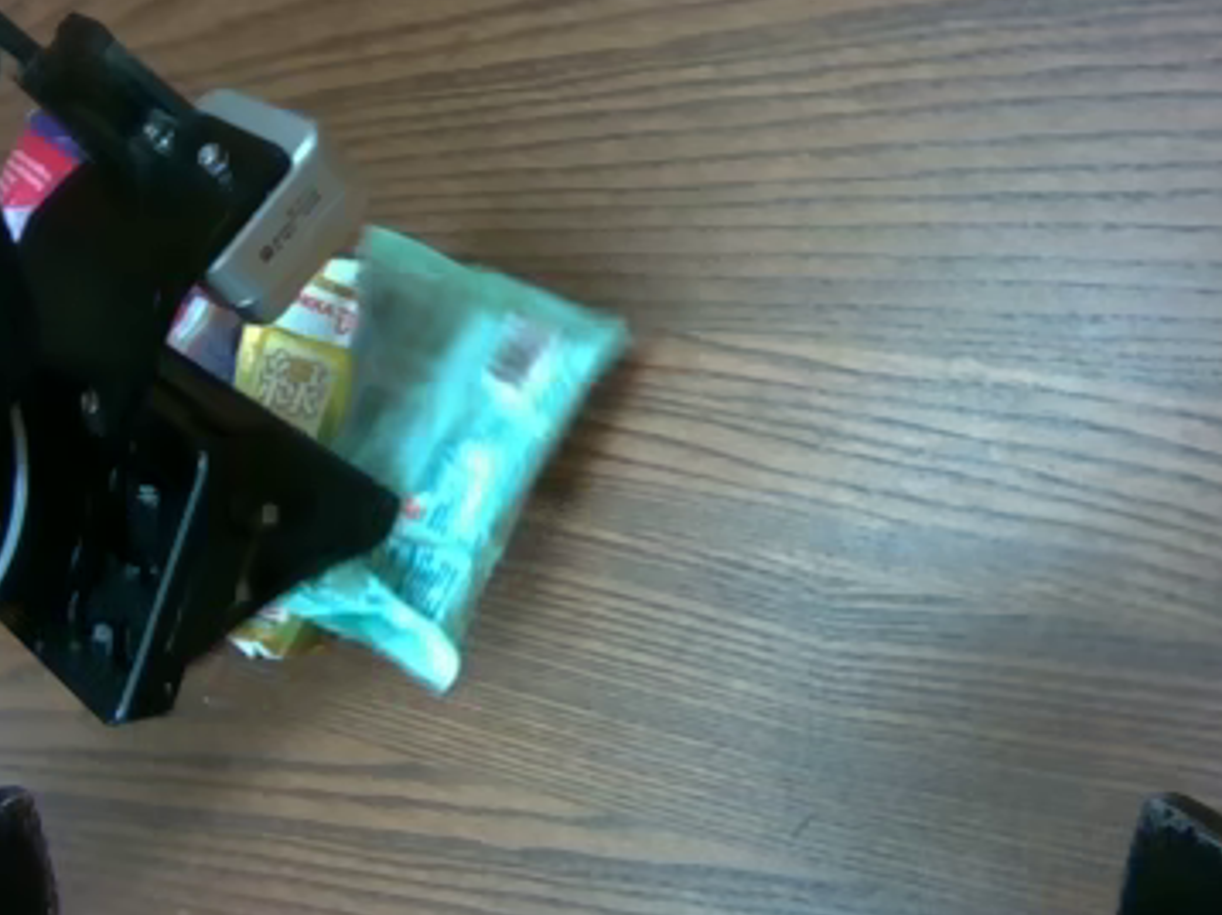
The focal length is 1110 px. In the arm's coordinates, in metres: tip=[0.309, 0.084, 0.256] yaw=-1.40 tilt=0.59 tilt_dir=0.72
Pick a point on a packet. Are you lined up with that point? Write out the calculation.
Packet: at (479, 353)
Going straight down, the gripper lands at: (864, 612)
Error right in the image ~ -0.112 m
Error up in the image ~ 0.079 m
Image right, in the arm's axes = (cos(yaw), sin(yaw)) = (cos(-1.40), sin(-1.40)) = (0.170, -0.985)
Image up, in the arm's axes = (-sin(yaw), cos(yaw)) = (0.985, 0.170)
Move = error right * image right + error up * image up = -0.112 * (0.170, -0.985) + 0.079 * (0.985, 0.170) = (0.059, 0.124) m
Target = tip + move = (0.309, 0.084) + (0.059, 0.124) = (0.368, 0.208) m
Length of the move = sqrt(0.059**2 + 0.124**2) = 0.137 m
Lined up (within 0.02 m)? 0.137 >= 0.02, so no
